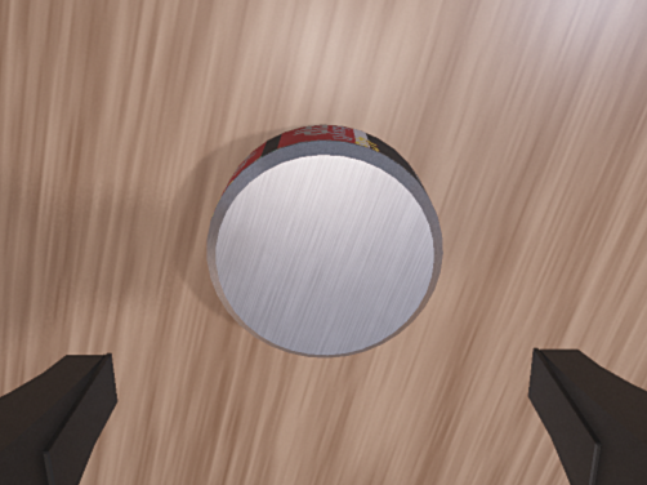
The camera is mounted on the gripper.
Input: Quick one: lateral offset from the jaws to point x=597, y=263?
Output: 12cm right.
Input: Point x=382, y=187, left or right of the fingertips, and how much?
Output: 2cm right.
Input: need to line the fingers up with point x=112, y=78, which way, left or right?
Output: Left.
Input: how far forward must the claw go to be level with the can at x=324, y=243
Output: About 10cm.
